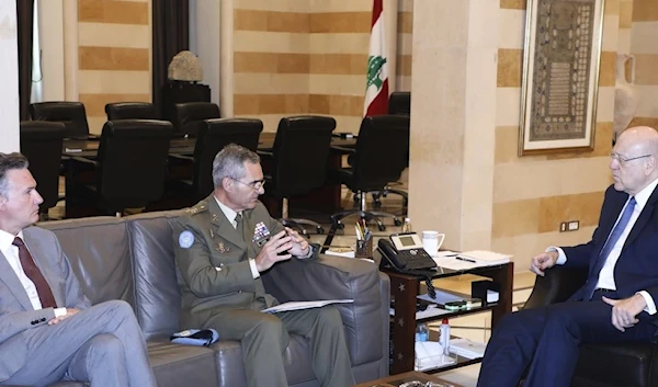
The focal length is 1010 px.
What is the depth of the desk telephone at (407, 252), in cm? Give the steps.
Opposite edges: (378, 240), (436, 266)
Physical span parallel to the image plane: about 30.4 cm
Span in pixels = sqrt((436 - 378)^2 + (266 - 240)^2) = 64 px
Depth = focal length * physical span / span in pixels = 1010 * 30.4 / 64 = 479.8 cm
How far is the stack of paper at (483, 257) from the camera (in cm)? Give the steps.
Opposite edges: (456, 257), (511, 257)
Physical span parallel to the image plane: about 27.4 cm
Span in pixels = 511 - 456 = 55 px
Depth = focal length * physical span / span in pixels = 1010 * 27.4 / 55 = 503.2 cm
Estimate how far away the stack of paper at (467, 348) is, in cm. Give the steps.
Opposite edges: (449, 343), (484, 353)
Physical span parallel to the image plane: about 17.8 cm
Span in pixels = sqrt((484 - 449)^2 + (353 - 343)^2) = 36 px
Depth = focal length * physical span / span in pixels = 1010 * 17.8 / 36 = 499.4 cm
